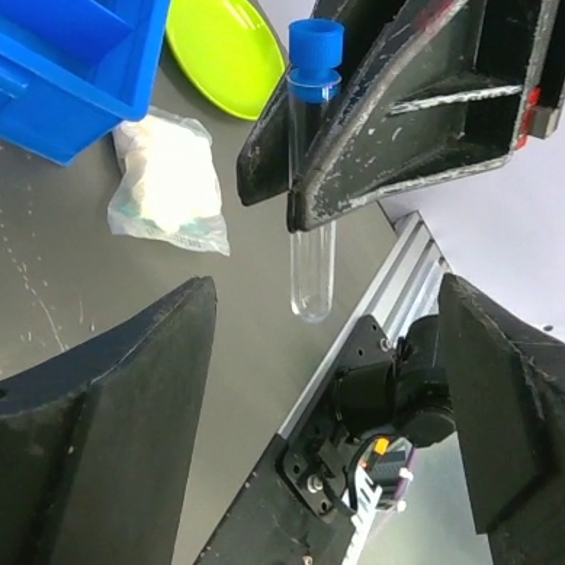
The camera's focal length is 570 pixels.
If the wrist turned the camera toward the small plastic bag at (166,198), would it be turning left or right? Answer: left
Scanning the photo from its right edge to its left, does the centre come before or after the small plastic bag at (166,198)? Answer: before
